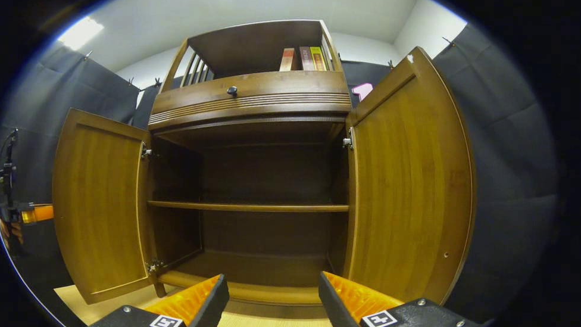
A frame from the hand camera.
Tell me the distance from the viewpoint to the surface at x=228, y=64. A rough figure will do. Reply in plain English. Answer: The surface at x=228, y=64 sits about 86 centimetres away.
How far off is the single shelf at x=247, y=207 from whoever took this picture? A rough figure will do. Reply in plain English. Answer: Estimated at 42 centimetres.
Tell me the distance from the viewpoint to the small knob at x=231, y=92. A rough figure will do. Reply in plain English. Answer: 45 centimetres or so.
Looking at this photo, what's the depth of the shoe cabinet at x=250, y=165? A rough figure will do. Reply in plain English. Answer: The shoe cabinet at x=250, y=165 sits about 81 centimetres away.
